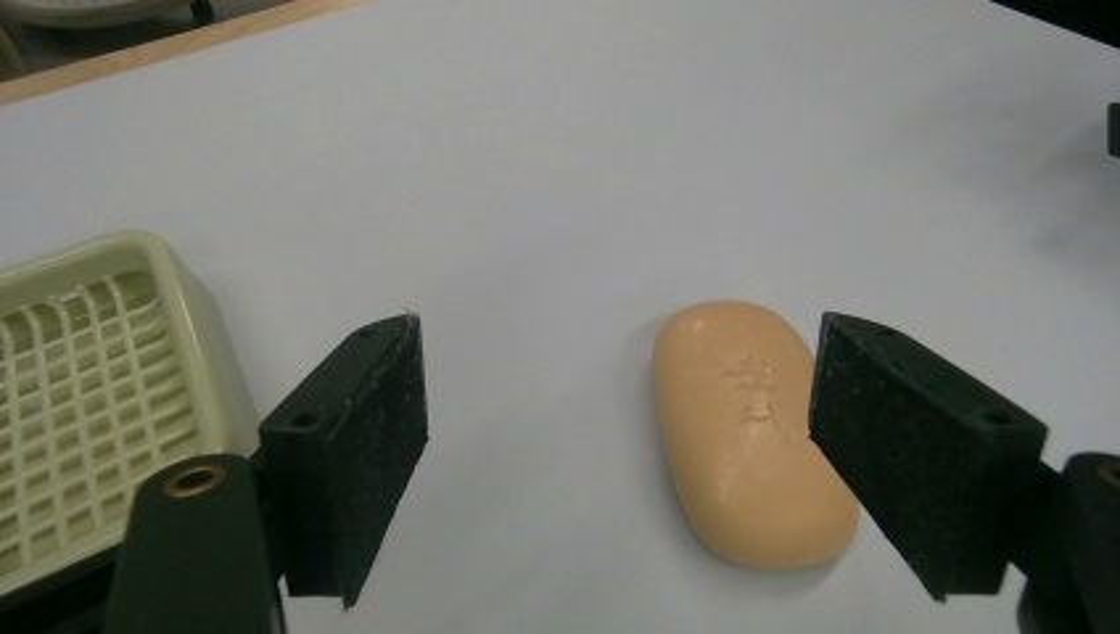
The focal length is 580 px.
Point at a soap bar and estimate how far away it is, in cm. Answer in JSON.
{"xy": [767, 500], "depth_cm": 16.1}
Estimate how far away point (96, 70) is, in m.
0.333
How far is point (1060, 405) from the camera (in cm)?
20.4
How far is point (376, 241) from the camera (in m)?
0.250
